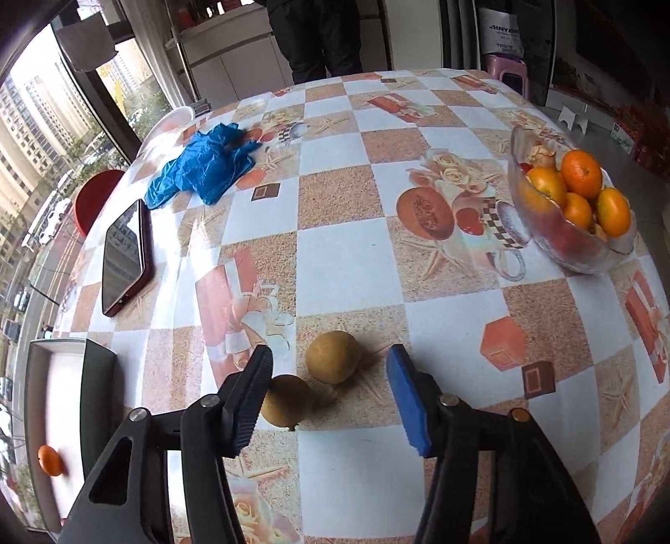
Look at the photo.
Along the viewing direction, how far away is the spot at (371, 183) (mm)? 193 mm.
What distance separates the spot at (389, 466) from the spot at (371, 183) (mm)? 194 mm.
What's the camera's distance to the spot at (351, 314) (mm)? 145 mm.
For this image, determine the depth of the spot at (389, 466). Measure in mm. 102 mm.
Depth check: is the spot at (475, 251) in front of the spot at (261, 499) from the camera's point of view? No.
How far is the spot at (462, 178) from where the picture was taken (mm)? 181 mm.
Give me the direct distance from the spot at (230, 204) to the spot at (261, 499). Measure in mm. 228 mm.
